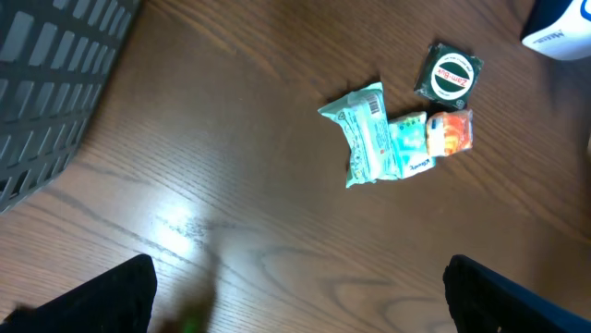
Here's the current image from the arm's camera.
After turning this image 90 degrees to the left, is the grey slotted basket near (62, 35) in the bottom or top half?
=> bottom
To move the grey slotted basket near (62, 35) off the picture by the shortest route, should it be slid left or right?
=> left
